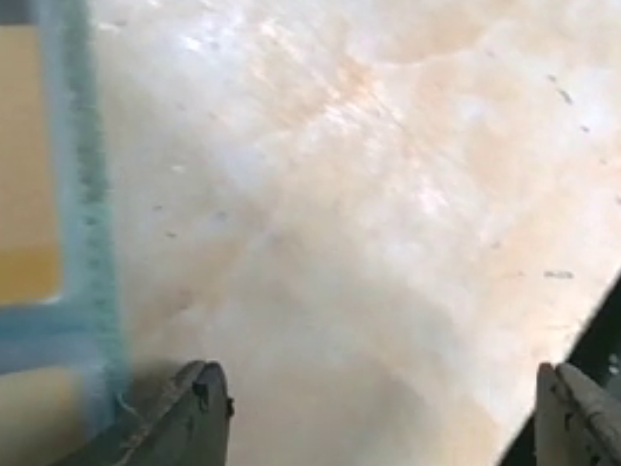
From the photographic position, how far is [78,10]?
5.70 inches

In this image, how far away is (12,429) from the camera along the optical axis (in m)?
0.142

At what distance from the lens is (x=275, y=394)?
0.159 metres

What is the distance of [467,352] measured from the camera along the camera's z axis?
17.3cm

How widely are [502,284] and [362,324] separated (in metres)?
0.028

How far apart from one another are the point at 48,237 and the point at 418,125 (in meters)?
0.062

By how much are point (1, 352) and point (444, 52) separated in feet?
0.275

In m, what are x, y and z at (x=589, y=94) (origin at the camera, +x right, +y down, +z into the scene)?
(0.050, -0.025, 0.180)

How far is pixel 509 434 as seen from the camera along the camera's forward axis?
0.177m

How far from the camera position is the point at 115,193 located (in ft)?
0.485

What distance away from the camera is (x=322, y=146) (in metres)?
0.160

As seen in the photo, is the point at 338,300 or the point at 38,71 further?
the point at 338,300

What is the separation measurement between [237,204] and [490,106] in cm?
4.8

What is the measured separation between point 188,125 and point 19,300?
0.115 feet

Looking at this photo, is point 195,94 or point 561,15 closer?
point 195,94

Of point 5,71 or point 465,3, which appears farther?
point 465,3

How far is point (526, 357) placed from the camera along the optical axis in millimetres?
178

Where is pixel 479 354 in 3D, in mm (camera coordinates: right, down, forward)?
(29, 21, 174)

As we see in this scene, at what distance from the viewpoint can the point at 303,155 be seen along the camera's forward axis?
159 mm

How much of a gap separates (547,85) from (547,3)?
0.014 m

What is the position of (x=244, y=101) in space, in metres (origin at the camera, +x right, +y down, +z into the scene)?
(-0.010, -0.020, 0.155)
